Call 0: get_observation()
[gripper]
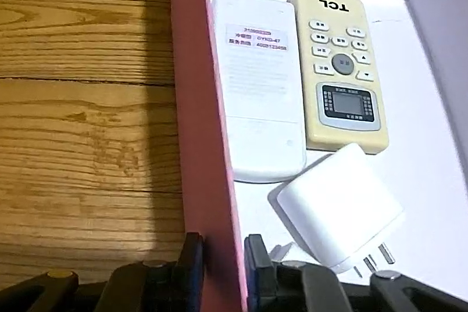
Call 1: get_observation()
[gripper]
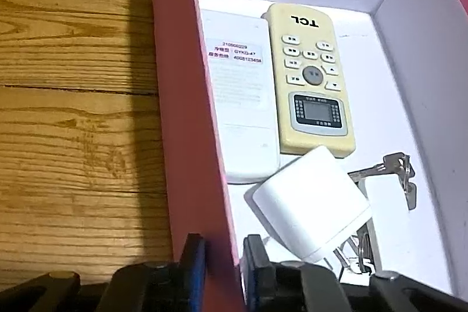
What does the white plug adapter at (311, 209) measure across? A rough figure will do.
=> Roughly 6 cm.
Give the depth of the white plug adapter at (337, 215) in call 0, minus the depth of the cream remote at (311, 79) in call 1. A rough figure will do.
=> -8 cm.
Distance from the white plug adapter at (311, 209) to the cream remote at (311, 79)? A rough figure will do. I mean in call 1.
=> Roughly 10 cm.
